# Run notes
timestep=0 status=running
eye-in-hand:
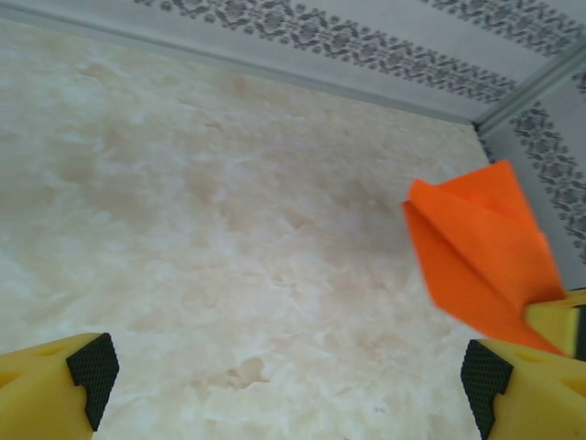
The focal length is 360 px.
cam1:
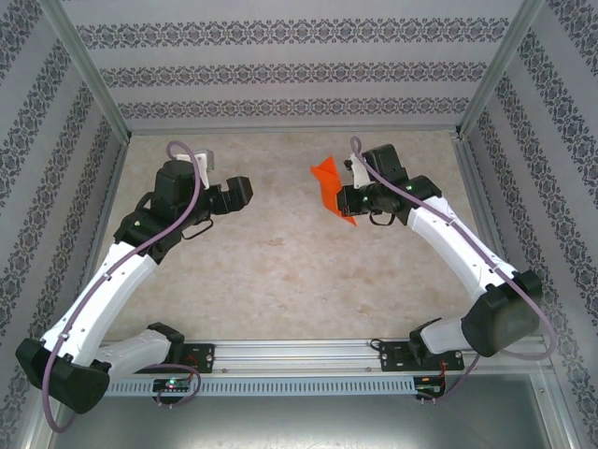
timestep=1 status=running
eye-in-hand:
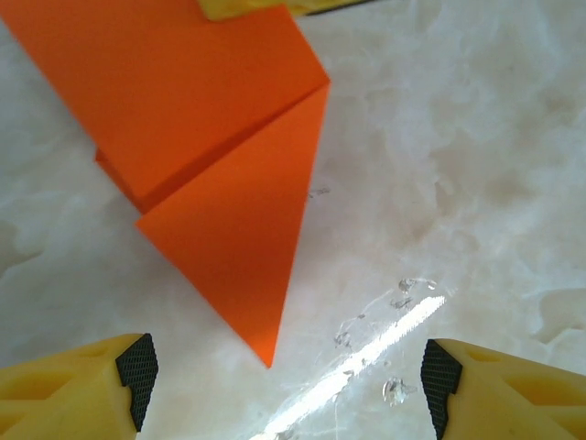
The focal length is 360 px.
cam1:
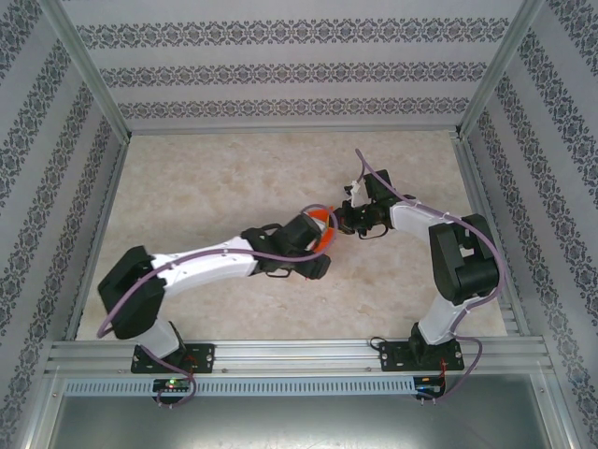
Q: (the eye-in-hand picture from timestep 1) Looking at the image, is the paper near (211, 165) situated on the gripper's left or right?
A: left
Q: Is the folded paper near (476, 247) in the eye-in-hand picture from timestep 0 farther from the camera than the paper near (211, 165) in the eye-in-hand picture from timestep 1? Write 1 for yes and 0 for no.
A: 1
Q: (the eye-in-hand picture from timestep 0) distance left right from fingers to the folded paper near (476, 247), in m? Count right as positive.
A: 0.149
